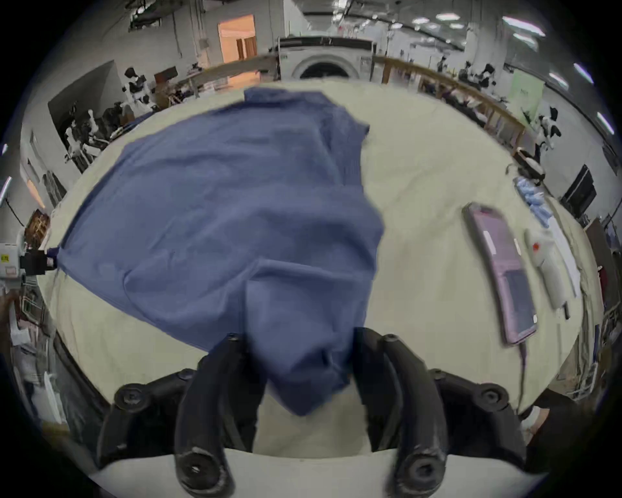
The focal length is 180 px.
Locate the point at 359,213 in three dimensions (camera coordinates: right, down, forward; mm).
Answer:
(45, -34, 167)

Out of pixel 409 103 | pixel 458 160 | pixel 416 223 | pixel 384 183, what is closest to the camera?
pixel 416 223

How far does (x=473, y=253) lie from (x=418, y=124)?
0.303 m

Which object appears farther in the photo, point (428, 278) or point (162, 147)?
point (162, 147)

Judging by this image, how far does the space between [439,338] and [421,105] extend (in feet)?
1.983

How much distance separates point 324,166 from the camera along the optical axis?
0.831 feet

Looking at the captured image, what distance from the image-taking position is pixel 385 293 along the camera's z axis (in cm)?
12.8

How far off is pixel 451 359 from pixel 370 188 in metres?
0.174

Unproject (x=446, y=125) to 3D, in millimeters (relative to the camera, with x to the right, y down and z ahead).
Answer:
(338, -307, 306)

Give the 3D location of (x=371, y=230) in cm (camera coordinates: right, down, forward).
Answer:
(5.3, -1.6, 15.4)

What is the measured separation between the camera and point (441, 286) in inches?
4.95

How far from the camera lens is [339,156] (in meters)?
0.260

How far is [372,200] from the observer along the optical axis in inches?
6.69

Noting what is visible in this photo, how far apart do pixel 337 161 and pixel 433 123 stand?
29.0cm

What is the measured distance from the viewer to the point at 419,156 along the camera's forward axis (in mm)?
214

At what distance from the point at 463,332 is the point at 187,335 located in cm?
27.0

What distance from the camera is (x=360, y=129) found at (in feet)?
0.884

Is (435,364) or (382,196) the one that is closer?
(435,364)

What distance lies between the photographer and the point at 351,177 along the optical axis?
202 mm

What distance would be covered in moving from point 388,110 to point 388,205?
30.9 centimetres

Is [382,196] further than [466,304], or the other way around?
[382,196]

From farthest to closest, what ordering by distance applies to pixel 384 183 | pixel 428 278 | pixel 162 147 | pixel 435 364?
pixel 162 147 > pixel 384 183 > pixel 428 278 > pixel 435 364

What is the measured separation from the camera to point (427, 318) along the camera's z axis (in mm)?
114
